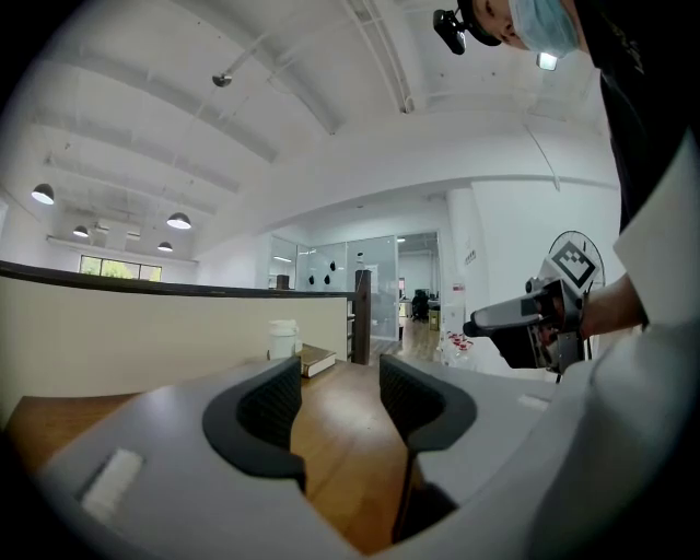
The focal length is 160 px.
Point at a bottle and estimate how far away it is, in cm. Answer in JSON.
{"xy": [282, 339], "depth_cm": 39.3}
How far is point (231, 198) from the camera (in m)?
3.595
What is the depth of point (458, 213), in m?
2.129
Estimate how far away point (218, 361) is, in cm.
42.1
